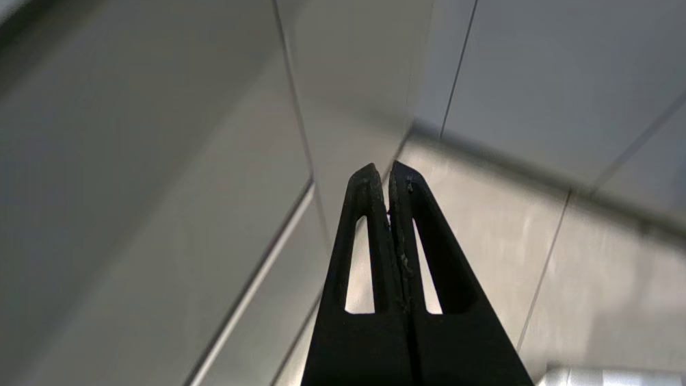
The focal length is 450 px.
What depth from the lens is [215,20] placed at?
25.8cm

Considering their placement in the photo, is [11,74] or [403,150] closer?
[11,74]

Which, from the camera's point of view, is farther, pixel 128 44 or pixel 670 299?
pixel 670 299

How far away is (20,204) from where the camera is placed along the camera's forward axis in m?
0.195

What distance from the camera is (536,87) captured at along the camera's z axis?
2.402 ft

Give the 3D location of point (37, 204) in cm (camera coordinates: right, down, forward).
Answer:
(-14.0, 0.5, 20.3)

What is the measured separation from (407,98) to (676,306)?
0.684 metres

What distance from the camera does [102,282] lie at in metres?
0.267

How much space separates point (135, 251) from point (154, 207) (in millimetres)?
31

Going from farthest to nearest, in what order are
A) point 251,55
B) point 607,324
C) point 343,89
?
point 607,324 > point 343,89 > point 251,55

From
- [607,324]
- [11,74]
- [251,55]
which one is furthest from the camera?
[607,324]

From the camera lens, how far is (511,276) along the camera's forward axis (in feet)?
2.987

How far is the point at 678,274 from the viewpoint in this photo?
0.895 meters

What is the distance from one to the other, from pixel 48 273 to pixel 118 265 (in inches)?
1.94

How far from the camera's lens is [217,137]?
31.2 centimetres

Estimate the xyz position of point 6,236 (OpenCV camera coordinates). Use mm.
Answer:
(-149, 19, 196)

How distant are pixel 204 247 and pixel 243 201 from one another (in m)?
0.053

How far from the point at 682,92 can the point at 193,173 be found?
0.669 meters

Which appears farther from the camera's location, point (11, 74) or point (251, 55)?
point (251, 55)

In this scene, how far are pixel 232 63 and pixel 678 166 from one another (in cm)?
76.7

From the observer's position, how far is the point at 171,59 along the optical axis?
24.0cm

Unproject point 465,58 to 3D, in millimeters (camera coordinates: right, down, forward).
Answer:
(208, -230, 754)

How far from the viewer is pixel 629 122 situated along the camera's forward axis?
2.300 feet
